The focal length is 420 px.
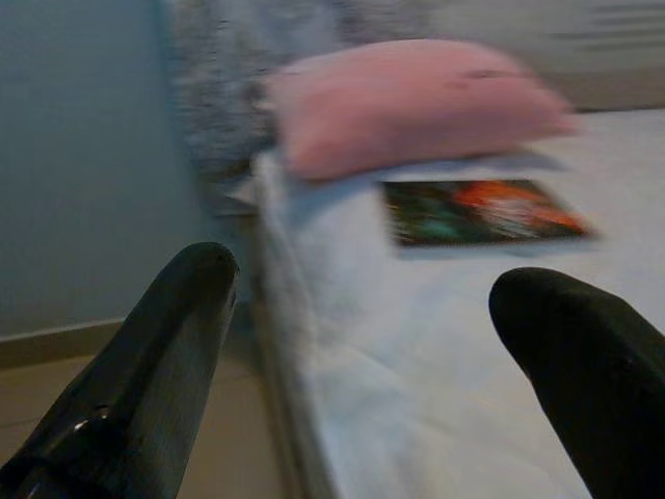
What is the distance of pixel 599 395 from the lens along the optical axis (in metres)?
0.07

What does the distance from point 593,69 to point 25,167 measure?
3.820 feet

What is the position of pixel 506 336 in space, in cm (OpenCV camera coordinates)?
(4.1, 2.1, 9.9)

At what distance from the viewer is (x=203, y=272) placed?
87 mm

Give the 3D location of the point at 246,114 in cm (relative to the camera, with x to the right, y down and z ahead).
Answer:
(-13.8, -21.5, 68.1)

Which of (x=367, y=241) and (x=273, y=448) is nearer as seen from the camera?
(x=367, y=241)

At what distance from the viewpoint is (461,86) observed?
21.30 inches

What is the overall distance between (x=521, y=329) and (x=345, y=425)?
8.14 inches

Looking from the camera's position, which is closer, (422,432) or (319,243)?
(422,432)

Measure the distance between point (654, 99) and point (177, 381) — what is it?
113.1 cm

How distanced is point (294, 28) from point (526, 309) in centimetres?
68.2

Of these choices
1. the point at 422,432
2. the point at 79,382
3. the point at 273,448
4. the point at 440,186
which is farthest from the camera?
the point at 273,448

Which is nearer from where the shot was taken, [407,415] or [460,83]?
[407,415]

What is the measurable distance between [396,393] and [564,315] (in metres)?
0.22

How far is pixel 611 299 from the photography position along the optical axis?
0.253ft

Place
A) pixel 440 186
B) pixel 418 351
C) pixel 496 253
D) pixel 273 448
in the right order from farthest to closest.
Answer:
pixel 273 448 > pixel 440 186 > pixel 496 253 > pixel 418 351

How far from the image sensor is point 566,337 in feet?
0.26

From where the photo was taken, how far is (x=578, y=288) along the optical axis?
0.08 meters

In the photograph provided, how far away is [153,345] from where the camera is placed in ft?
0.21

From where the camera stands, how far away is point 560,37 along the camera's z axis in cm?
80.1

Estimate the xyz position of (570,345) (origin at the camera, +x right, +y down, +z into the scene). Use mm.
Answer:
(44, 18, 77)

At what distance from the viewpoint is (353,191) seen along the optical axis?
0.51 meters

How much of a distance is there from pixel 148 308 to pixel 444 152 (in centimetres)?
56.1
